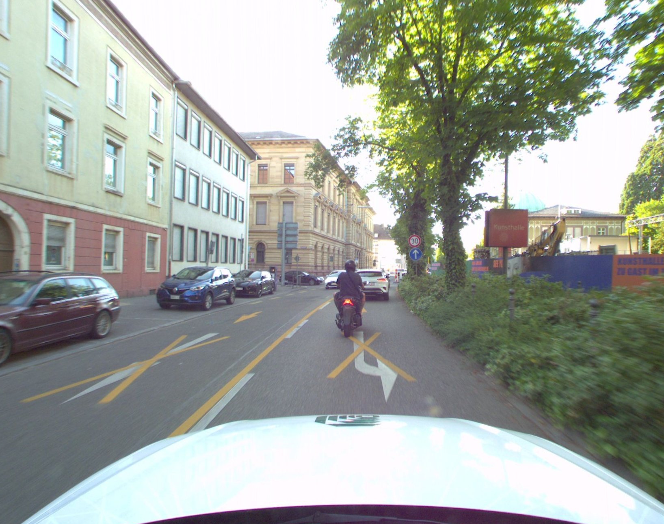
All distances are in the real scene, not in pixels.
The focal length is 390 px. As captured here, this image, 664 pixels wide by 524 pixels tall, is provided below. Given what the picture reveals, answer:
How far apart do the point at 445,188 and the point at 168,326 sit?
863 cm

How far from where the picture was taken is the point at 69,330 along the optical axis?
25.6 feet

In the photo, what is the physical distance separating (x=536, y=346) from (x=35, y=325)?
8.00 m

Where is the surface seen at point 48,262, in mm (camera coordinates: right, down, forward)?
(-9412, 19, 13407)

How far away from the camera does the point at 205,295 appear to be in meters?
14.4

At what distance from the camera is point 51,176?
1302 centimetres

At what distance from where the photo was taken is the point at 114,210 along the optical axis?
651 inches

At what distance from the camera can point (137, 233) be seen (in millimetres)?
18197

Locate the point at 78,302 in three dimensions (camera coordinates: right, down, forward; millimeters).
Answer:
(-5070, 811, 8027)

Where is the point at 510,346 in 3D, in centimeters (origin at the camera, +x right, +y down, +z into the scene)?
(261, 121, 565)

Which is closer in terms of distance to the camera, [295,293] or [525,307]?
[525,307]

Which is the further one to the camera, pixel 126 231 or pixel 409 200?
pixel 409 200

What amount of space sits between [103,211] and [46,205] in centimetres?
286

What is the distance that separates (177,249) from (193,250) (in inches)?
84.0

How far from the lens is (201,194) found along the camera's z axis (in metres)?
25.3

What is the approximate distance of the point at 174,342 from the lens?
27.8 feet

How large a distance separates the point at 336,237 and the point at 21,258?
49.2 m

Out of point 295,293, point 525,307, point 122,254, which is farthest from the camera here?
point 295,293

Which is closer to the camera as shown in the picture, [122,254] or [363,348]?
[363,348]

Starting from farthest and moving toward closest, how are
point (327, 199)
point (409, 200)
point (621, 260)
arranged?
point (327, 199)
point (409, 200)
point (621, 260)

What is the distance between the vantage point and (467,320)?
22.7 ft

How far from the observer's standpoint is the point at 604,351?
3.67m

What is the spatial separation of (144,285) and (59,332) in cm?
1204
